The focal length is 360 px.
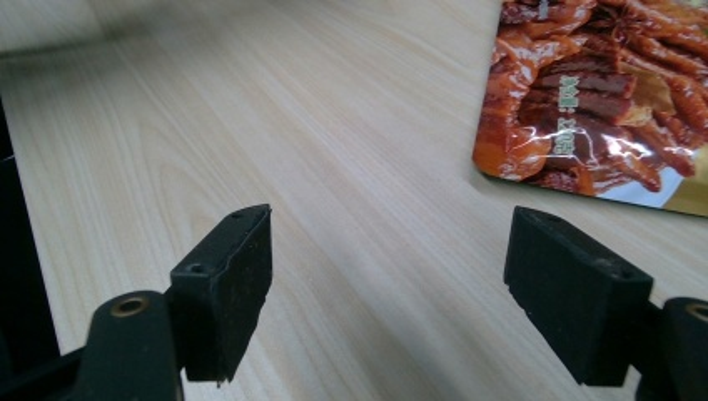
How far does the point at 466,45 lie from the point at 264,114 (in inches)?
4.77

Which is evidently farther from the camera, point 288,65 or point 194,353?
point 288,65

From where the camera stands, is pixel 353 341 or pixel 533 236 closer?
pixel 533 236

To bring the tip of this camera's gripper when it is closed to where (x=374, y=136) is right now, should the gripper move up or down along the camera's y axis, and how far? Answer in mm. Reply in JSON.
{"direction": "up", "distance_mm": 41}

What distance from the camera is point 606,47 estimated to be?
0.574 ft

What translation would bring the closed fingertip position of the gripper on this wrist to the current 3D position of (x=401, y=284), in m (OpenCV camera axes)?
(0.010, 0.024, 0.027)

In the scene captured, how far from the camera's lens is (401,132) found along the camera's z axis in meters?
0.180

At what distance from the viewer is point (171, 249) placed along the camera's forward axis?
0.539 feet

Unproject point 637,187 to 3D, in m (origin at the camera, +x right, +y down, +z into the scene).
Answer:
(0.112, -0.005, 0.141)

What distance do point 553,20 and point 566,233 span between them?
0.166 meters

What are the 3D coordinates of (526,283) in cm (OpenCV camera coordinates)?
(4.2, 2.0, 8.8)

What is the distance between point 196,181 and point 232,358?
0.436ft

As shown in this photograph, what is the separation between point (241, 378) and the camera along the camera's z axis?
13.0 centimetres

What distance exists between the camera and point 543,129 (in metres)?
0.158

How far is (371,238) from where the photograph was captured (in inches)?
5.97

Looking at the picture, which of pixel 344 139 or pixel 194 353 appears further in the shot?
pixel 344 139

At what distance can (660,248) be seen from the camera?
0.132m

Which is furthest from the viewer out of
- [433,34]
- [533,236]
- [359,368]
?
[433,34]

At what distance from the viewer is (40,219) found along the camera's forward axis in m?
0.186

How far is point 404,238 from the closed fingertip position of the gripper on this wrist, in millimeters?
40

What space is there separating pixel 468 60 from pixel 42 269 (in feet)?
0.782

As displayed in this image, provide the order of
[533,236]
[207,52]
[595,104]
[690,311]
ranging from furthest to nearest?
[207,52] → [595,104] → [533,236] → [690,311]

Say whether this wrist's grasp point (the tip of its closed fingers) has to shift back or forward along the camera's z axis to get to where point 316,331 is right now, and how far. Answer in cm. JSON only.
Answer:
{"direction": "forward", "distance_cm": 2.2}

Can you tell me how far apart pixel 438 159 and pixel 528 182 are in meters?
0.040

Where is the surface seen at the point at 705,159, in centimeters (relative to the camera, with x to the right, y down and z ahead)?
(13.8, -1.7, 14.1)

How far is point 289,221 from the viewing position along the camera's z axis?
162mm

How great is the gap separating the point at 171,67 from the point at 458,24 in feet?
0.614
